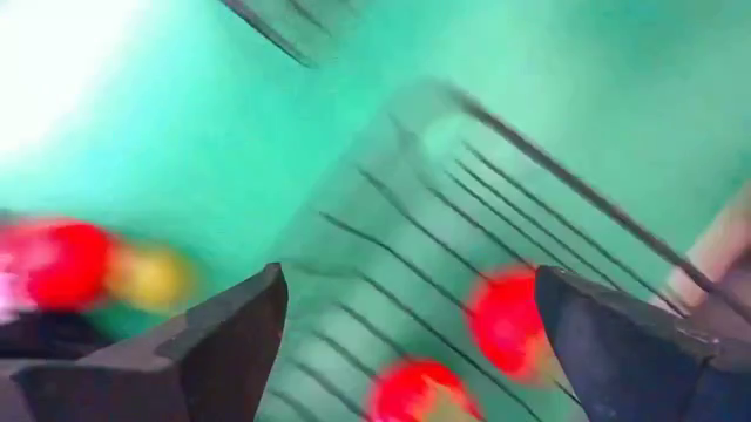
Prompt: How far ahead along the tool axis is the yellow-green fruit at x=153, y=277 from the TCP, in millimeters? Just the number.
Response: 145

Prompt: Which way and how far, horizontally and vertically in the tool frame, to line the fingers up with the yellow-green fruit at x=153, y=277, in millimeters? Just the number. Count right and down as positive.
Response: (-174, 80)

